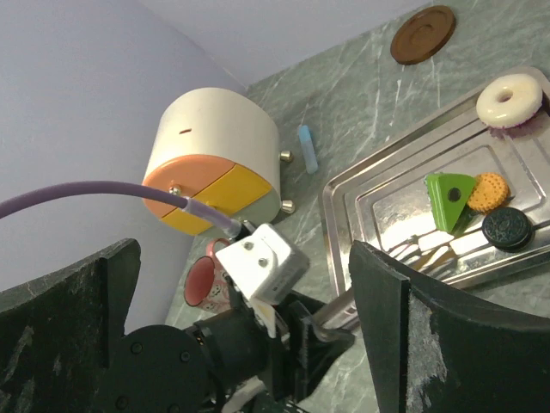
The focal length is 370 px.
- Distance from the jaw tips to the orange biscuit at [488, 192] along the approach axis, in cm? A rough figure will do. Use a full sentence.
- For the fingertips to be even with the orange biscuit at [488, 192], the arm must advance 21cm.
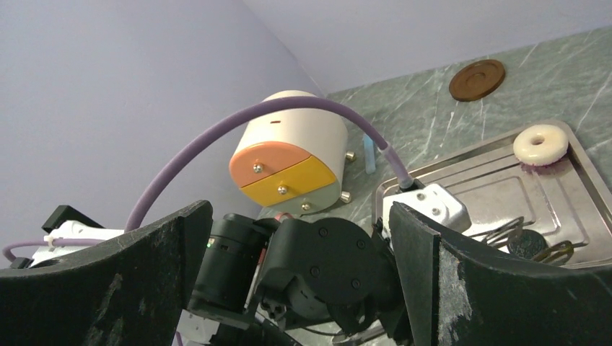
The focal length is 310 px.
- Distance from the jaw tips to the black treat at [525, 241] along the approach axis, in cm? A rough figure will do. Use a full sentence.
- For the fingertips to be even with the black treat at [525, 241], the arm must advance 12cm.
